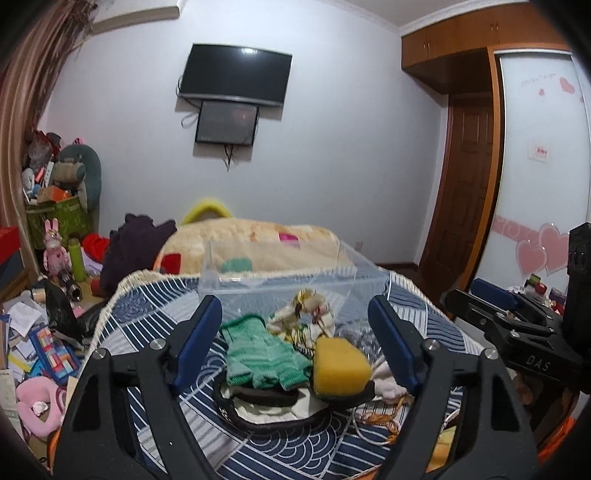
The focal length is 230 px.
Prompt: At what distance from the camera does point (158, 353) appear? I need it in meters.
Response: 0.06 metres

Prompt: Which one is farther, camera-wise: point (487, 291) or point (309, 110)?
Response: Point (309, 110)

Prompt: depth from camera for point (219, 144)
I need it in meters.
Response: 1.40 metres

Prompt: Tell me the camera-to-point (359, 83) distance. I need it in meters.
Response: 1.51 metres

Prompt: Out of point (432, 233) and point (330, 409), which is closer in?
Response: Point (330, 409)

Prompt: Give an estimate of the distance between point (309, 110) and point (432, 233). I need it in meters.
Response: 1.75 metres

